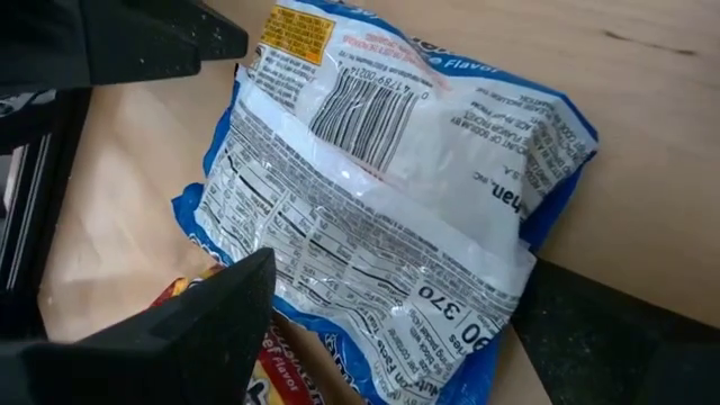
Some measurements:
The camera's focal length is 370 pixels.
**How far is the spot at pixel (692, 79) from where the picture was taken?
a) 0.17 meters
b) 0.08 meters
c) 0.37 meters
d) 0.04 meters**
b

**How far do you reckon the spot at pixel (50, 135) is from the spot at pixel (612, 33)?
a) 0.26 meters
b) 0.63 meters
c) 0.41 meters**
c

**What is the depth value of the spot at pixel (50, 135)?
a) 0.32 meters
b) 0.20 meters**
a

